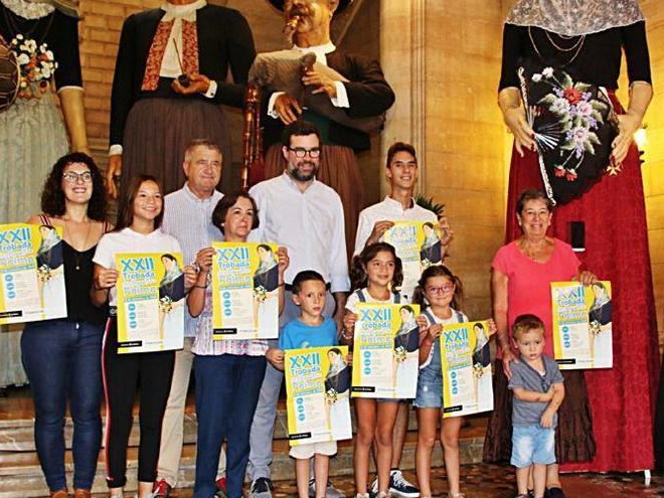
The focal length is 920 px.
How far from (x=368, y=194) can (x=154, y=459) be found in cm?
427

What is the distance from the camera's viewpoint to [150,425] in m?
4.22

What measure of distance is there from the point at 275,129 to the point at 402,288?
1.75 m

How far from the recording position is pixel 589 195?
17.3 ft

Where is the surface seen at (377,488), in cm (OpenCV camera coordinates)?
(22, 117, 448)

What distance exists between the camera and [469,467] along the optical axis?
5484 millimetres

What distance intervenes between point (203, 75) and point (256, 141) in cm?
54

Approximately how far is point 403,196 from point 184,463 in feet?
6.20

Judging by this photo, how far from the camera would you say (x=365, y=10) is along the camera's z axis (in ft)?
29.8

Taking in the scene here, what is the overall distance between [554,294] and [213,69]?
272 centimetres

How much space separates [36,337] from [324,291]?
1330 mm

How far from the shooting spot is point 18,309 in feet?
13.0

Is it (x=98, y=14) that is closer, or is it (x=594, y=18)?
(x=594, y=18)

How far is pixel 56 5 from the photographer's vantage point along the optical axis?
240 inches

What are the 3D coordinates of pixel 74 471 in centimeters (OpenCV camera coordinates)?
(-117, 101, 417)

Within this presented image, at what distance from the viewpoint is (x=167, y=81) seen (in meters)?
5.85

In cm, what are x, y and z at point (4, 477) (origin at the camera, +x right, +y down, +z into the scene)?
(-164, 114, 460)

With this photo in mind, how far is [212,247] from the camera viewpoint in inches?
165

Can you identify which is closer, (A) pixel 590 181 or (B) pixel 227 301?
(B) pixel 227 301

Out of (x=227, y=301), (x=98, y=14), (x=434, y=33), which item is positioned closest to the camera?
(x=227, y=301)

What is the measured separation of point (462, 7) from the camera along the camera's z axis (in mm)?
7592

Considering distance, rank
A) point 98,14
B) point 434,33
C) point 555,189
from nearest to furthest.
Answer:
1. point 555,189
2. point 434,33
3. point 98,14

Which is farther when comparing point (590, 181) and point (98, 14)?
point (98, 14)
